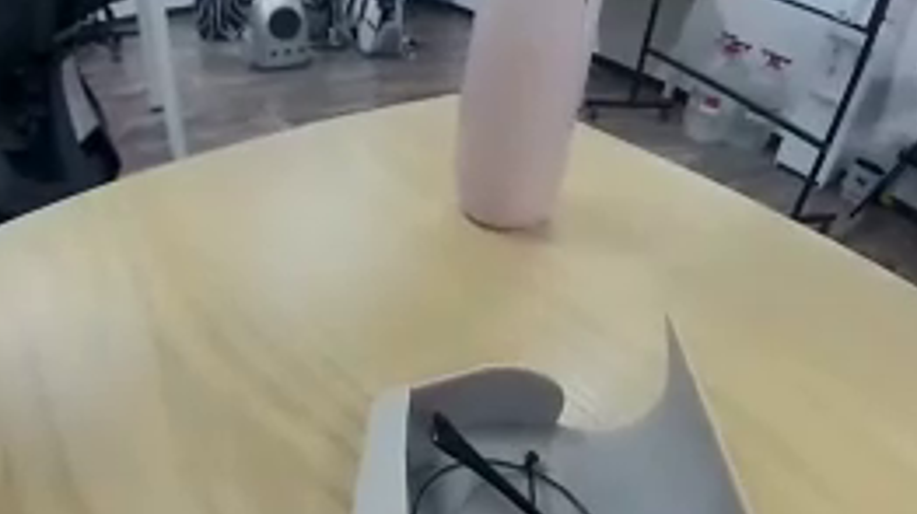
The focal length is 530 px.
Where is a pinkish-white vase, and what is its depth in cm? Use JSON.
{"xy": [537, 22], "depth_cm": 21.2}
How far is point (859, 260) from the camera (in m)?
0.32
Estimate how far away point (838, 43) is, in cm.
224.1
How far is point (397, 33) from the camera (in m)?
3.05
